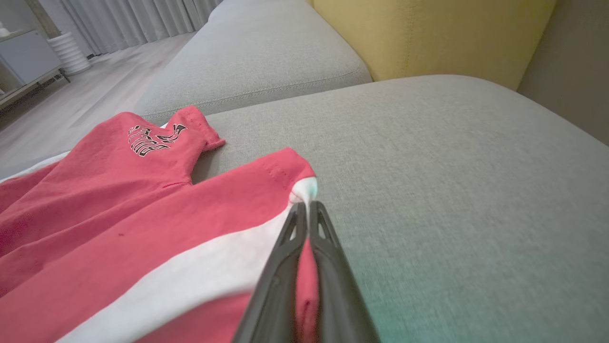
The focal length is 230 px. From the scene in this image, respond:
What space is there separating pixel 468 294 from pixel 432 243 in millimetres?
35

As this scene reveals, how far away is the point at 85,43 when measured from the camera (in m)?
2.768

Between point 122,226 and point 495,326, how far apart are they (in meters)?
0.216

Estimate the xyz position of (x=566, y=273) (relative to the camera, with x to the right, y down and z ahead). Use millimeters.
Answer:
(157, 49, 132)

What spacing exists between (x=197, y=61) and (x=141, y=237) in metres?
0.600

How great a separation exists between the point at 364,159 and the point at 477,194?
92mm

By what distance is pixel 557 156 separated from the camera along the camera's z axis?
0.197m

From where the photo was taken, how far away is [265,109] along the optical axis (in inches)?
12.91

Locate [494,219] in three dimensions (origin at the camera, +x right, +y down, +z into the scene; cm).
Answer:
(13.2, 2.0, 16.1)

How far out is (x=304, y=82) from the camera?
18.98 inches

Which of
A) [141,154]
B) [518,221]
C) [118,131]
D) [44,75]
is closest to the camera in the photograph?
[518,221]

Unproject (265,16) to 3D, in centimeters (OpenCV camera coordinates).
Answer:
(-15.0, -66.0, 87.5)

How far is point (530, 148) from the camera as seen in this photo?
0.207m

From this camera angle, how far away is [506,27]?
399 mm

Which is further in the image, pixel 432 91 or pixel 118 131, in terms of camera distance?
pixel 432 91

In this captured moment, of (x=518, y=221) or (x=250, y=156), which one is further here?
(x=250, y=156)

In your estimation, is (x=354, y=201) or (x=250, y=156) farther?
(x=250, y=156)

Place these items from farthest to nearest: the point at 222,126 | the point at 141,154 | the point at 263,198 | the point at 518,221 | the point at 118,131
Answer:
the point at 222,126
the point at 118,131
the point at 141,154
the point at 518,221
the point at 263,198

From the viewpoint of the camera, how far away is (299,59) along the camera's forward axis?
516mm

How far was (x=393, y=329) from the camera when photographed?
0.125 metres

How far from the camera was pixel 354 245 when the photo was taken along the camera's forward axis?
0.522ft

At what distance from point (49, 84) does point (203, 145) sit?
11.169 feet

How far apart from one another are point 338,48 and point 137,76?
208.7 centimetres
